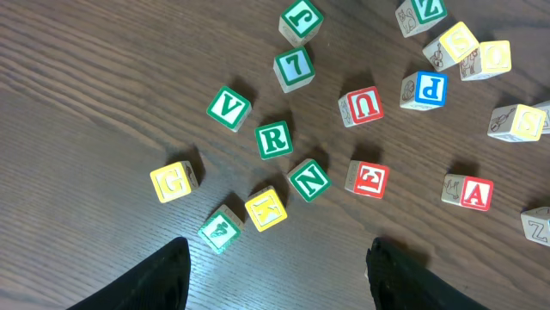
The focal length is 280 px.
Someone who gets it right says the yellow block at (459, 41) is on which side of the gripper in the camera view, right or left? Answer: Right.
Looking from the camera, on which side of the yellow block at (459, 41) would you fail to find the yellow cube at (264, 206), left or right? Answer: Right.
Reading the image line by line, starting at the top like a page of text, which of the yellow block at (459, 41) or the yellow cube at (264, 206) comes earlier? Answer: The yellow block.
